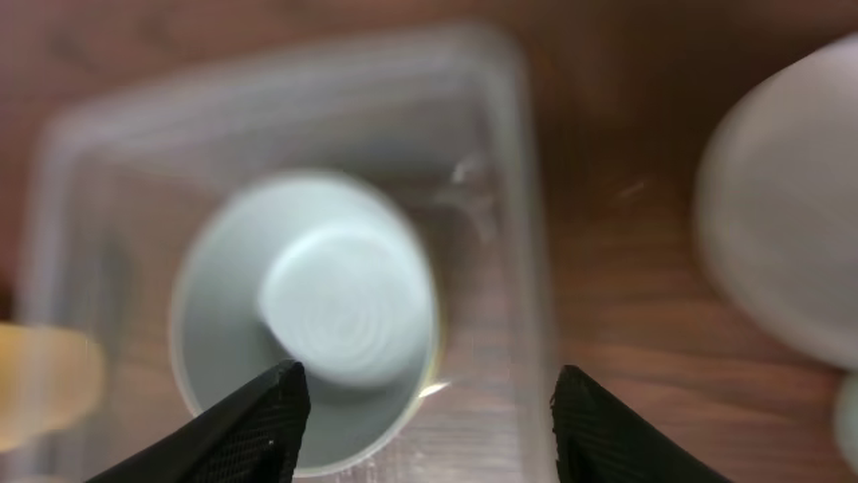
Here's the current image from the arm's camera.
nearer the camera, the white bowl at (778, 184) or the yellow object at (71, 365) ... the white bowl
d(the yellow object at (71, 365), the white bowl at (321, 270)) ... 204 mm
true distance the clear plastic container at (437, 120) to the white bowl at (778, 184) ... 166 mm
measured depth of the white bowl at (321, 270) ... 205 mm
